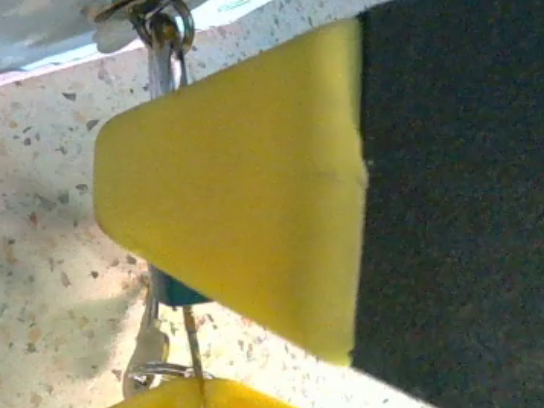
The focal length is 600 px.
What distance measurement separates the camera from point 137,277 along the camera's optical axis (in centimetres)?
12.8

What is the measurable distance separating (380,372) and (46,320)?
0.239 feet

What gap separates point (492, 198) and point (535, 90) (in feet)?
0.03

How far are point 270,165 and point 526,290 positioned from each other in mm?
25

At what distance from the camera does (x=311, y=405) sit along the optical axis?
0.548 feet

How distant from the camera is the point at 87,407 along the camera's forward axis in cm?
11.2

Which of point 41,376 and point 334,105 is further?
point 41,376

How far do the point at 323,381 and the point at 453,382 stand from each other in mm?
122

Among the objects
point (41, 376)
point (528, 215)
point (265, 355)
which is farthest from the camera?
point (265, 355)

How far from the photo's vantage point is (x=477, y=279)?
54 mm

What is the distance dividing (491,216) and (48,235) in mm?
86

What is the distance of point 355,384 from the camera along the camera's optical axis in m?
0.18

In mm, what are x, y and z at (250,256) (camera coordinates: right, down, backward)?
(-2, 6, -64)

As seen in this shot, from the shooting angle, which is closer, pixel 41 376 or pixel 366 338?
pixel 366 338

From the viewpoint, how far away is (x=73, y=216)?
0.12 metres

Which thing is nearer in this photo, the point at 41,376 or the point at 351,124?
the point at 351,124

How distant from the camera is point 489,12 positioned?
0.05m

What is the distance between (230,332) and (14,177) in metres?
0.07

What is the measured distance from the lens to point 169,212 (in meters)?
0.07

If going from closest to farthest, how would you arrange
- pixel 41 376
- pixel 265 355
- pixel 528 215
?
pixel 528 215 < pixel 41 376 < pixel 265 355

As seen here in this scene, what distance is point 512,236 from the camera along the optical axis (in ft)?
0.17

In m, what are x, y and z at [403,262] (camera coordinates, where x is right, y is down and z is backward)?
(0.012, 0.005, -0.056)

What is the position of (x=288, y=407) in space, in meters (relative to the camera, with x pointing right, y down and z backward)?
(0.002, 0.027, -0.081)
